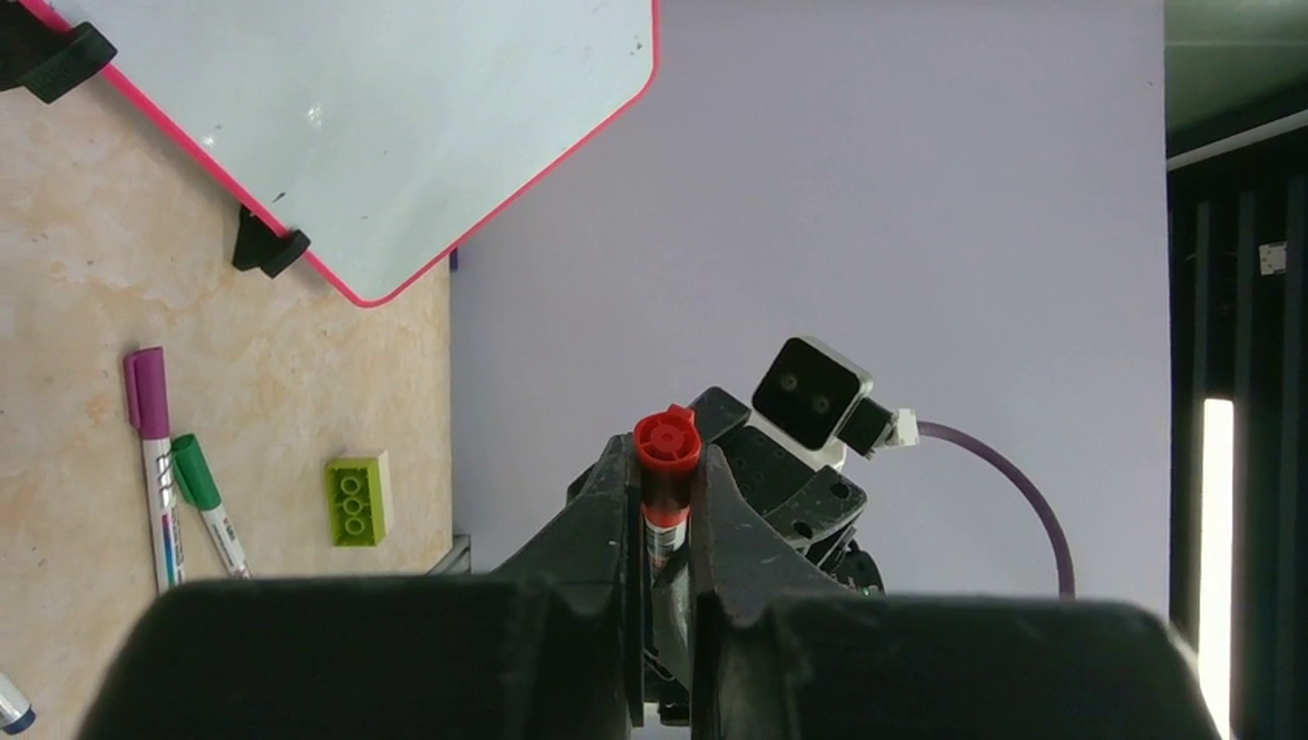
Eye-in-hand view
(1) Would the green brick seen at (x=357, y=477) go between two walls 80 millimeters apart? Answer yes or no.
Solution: Yes.
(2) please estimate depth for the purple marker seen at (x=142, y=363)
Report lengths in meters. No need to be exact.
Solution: Around 0.29 meters.
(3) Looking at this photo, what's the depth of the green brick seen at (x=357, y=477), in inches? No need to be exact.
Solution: About 19 inches.
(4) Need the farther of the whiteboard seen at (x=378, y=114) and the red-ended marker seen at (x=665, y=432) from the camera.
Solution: The whiteboard is the more distant one.
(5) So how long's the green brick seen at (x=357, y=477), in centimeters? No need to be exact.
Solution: It comes to about 7 centimeters.
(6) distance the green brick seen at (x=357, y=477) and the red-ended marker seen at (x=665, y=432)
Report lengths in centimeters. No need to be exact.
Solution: Approximately 43 centimeters.
